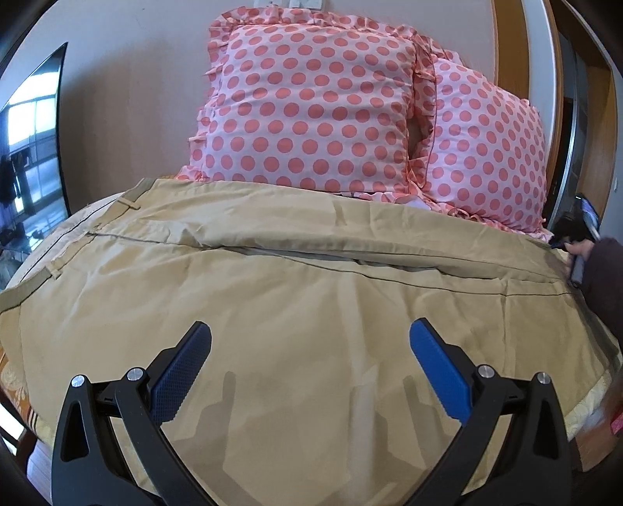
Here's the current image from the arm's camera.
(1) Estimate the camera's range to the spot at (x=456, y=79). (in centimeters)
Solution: roughly 36.2 centimeters
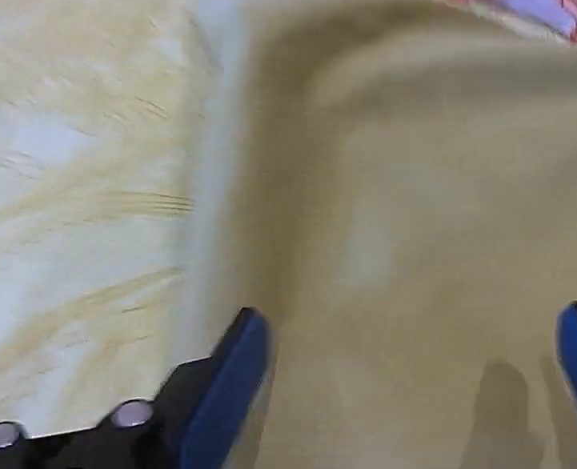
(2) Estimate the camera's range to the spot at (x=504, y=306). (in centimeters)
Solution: roughly 14.7 centimeters
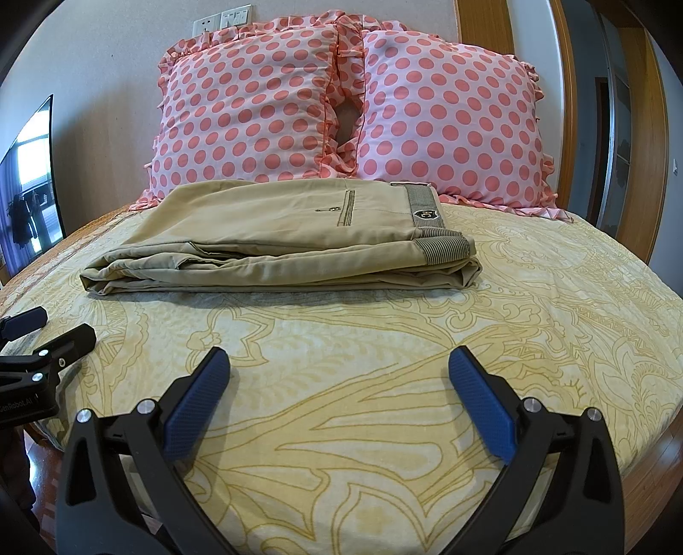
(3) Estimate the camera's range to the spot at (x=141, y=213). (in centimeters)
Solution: roughly 41.1 centimeters
